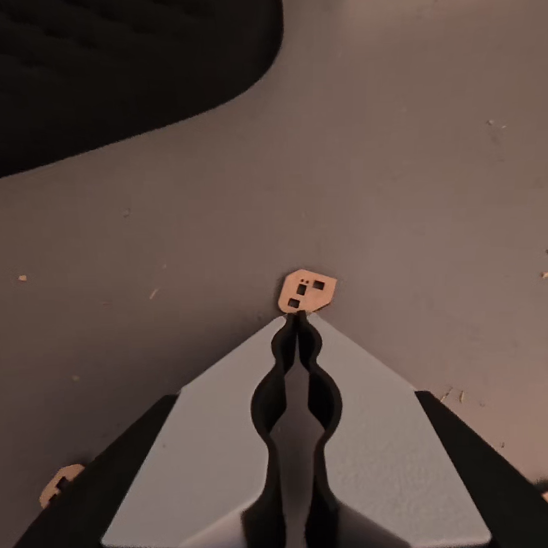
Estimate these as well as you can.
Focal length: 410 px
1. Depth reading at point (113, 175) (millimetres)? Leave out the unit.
185
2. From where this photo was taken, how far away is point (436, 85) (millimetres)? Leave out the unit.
192
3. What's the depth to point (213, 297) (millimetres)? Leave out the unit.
162
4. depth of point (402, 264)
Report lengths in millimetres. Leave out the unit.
162
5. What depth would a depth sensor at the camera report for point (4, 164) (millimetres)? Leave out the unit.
183
